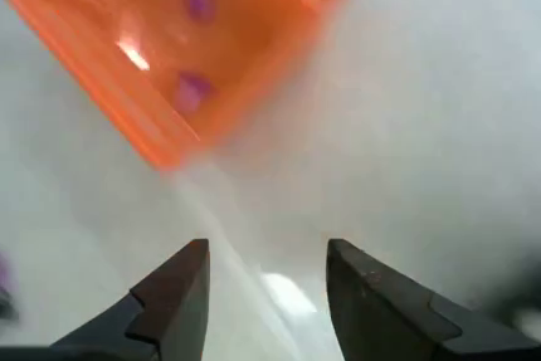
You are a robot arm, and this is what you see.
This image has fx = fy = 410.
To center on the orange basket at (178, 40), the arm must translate left.
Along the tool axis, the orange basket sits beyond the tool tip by 6.0 inches.
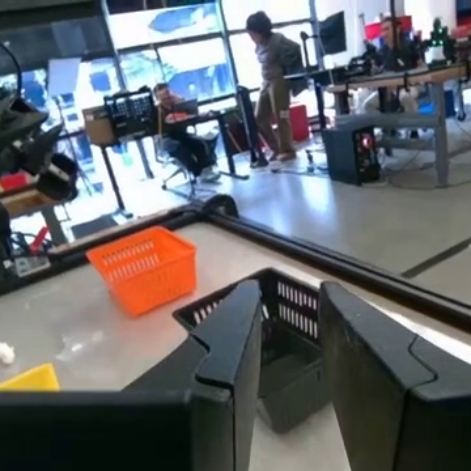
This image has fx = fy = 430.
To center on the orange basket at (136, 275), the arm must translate left.
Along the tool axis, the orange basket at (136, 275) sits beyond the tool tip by 14.1 inches.
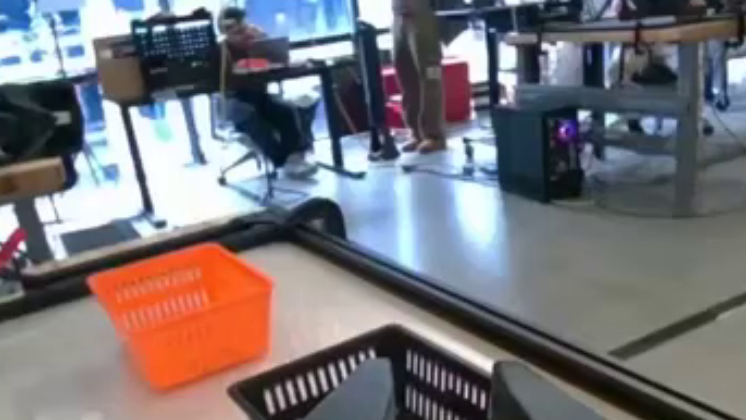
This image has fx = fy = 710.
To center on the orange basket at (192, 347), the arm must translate left.
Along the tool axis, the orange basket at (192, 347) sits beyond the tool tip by 14.6 inches.
